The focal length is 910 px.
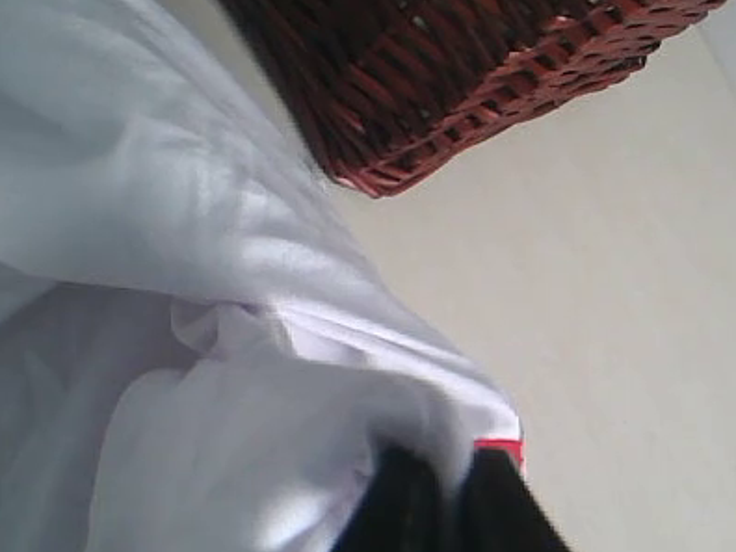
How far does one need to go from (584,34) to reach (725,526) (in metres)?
0.313

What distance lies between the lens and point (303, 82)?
420 millimetres

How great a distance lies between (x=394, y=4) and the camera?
35.0 cm

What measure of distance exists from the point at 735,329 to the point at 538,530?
1.629ft

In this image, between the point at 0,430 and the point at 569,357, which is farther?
the point at 569,357

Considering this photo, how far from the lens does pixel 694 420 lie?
1.662ft

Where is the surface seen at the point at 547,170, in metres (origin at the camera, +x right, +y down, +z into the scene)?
(0.103, -0.061, 0.522)

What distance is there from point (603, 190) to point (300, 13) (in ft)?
0.742

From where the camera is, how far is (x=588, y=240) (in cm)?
51.7

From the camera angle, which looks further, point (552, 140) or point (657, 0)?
point (552, 140)

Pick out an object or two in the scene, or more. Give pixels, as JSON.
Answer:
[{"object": "red band", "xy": [513, 446]}, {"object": "shirt", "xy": [93, 223]}]

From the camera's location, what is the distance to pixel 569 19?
0.294 meters

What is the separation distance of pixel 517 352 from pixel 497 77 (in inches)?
7.08

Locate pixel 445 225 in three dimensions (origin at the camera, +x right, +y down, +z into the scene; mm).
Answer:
(40, -26, 477)

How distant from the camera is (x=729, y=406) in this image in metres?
0.522

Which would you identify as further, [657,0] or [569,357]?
[569,357]

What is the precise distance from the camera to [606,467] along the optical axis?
1.544ft

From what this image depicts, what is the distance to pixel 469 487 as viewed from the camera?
0.103 m
